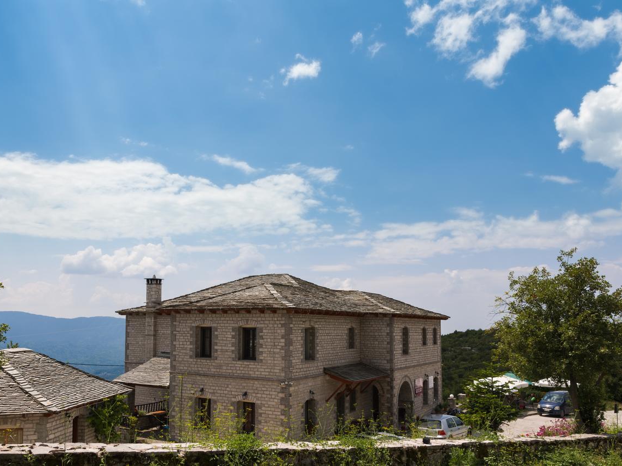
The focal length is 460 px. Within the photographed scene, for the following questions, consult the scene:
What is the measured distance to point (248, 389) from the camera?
1908 centimetres

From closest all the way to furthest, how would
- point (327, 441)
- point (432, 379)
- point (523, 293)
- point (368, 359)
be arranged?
1. point (327, 441)
2. point (523, 293)
3. point (368, 359)
4. point (432, 379)

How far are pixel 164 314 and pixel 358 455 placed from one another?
22.3 m

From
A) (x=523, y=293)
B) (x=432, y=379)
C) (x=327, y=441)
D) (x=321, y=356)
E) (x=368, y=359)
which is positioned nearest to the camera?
(x=327, y=441)

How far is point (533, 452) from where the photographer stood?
10.8 m

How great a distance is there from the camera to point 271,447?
8.17 meters

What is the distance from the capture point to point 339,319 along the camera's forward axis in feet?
74.5

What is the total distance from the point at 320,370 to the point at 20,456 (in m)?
14.7

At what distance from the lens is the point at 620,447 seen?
13975 mm

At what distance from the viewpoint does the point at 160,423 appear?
935 inches

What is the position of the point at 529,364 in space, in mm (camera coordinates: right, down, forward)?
(7800, 4729, 16488)

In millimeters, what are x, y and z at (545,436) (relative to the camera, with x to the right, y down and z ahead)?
(6513, 5676, 12835)

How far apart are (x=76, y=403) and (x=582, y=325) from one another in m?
17.4

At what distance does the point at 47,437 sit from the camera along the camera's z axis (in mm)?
14476

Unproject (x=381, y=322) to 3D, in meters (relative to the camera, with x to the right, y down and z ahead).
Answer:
(3.72, 4.77, 24.54)

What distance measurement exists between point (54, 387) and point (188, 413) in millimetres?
5944

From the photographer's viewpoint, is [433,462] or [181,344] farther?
[181,344]

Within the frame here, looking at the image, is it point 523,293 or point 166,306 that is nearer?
point 523,293

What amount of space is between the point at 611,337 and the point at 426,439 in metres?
9.96

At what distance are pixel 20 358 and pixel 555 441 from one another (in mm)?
18593

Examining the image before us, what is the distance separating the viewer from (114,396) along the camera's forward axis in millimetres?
17829

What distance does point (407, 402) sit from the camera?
26648 mm

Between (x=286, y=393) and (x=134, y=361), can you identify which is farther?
(x=134, y=361)
